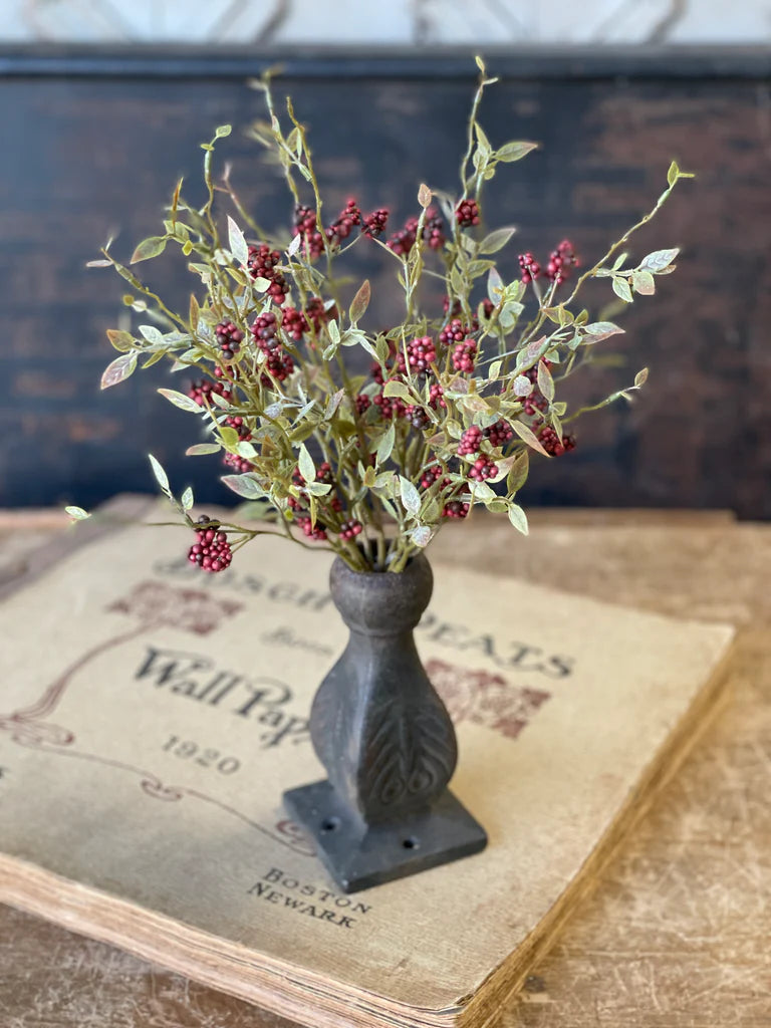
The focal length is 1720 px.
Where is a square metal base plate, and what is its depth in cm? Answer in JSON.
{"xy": [382, 839], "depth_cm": 81.0}
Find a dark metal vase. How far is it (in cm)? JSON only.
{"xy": [382, 743], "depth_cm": 79.1}
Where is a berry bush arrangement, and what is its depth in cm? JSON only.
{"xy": [418, 377], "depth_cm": 73.8}
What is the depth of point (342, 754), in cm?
80.2
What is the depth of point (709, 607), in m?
1.12
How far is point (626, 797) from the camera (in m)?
0.86
